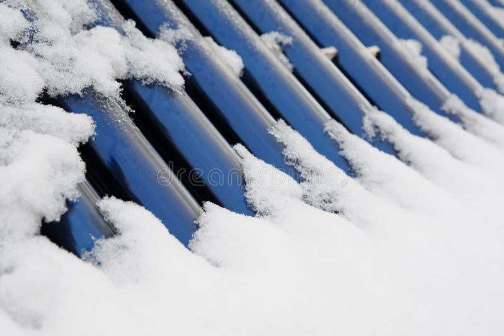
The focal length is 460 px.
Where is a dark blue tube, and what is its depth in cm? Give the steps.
Pixel: (135, 165)
Endpoints: (74, 95), (191, 236)
Span in pixels = √((191 − 74)² + (236 − 95)²) = 183 px
Actual span ≈ 24.0 cm
Distance from the camera = focal length × actual span ÷ span in pixels = 460 × 24.0 ÷ 183 = 60.3 cm
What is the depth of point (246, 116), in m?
0.694
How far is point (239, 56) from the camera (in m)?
0.757
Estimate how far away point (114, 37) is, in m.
0.663
